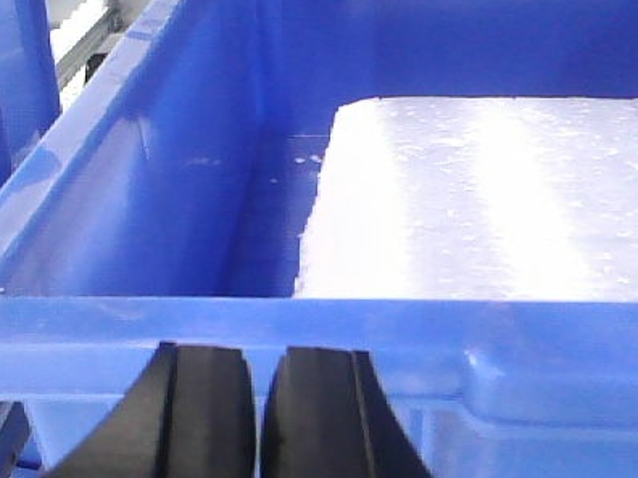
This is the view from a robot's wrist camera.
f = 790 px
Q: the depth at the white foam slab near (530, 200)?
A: about 14.8 in
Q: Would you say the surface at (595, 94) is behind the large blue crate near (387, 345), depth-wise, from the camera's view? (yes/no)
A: yes
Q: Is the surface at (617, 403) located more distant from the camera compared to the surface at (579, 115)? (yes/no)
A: no
